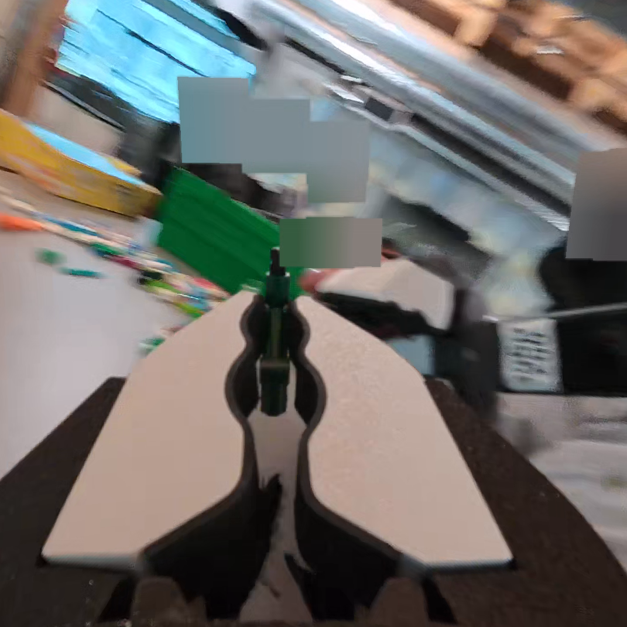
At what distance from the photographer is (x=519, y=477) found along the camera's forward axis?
0.252 feet

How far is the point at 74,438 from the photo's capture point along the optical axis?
0.077 m

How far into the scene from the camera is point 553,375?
0.261 metres

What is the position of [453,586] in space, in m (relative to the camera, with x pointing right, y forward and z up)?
(0.018, 0.061, -0.035)

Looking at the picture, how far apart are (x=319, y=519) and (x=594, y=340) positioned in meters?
0.223

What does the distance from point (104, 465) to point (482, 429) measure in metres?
0.065

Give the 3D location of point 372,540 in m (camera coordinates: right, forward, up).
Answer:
(0.008, 0.065, -0.032)

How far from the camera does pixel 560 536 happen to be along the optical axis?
6.8cm

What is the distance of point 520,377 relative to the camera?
0.905ft

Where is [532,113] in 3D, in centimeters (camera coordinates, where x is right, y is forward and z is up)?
(202.4, 472.4, 184.7)

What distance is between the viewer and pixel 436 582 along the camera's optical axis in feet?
0.200

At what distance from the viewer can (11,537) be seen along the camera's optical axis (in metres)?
0.060

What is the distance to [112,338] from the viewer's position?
0.358 m

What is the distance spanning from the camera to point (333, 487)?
0.072m
